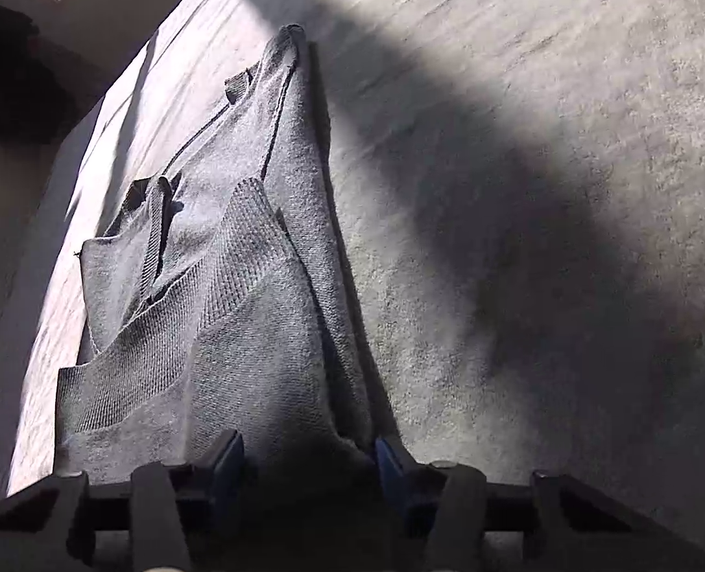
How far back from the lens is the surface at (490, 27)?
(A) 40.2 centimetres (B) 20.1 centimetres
(B)
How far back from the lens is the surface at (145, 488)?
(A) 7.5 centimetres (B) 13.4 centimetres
(A)
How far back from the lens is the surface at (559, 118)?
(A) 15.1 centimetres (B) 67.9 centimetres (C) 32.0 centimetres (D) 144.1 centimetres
(A)
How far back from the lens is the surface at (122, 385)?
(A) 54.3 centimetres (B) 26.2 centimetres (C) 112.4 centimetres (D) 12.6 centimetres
(B)
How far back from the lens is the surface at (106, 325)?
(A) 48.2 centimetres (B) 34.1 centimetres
(B)
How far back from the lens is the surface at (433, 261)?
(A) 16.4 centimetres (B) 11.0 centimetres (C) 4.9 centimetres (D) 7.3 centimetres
(A)
